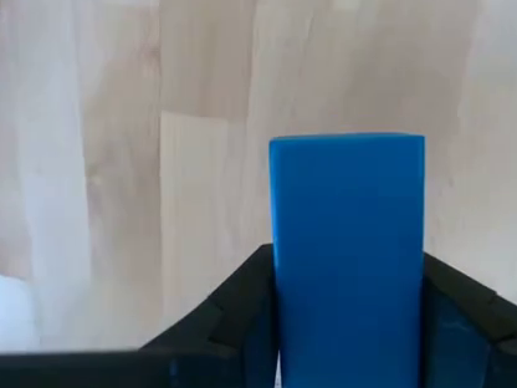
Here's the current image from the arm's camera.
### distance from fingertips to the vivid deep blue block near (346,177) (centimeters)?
Something like 3.9 cm.

